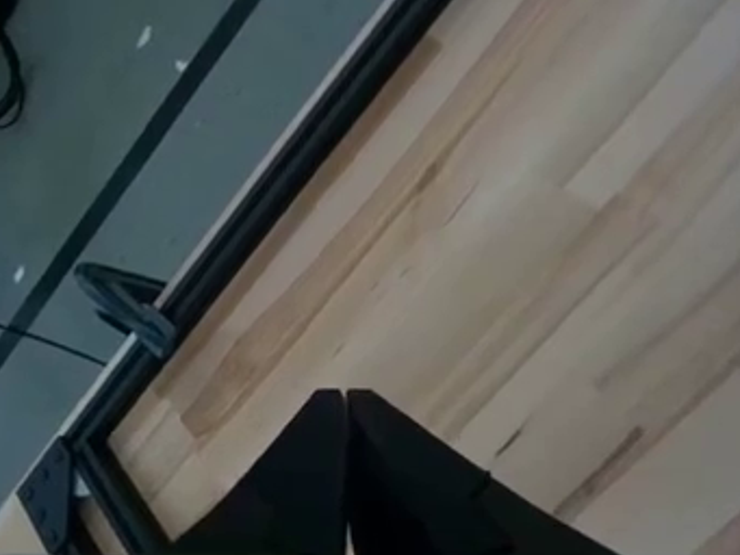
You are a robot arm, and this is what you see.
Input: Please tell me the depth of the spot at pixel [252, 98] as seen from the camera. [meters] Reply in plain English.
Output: About 1.55 m from the camera.
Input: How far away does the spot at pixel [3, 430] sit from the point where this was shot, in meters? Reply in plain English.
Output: 1.69 m from the camera.
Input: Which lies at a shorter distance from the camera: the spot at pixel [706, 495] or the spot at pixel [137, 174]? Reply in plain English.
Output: The spot at pixel [706, 495] is closer.
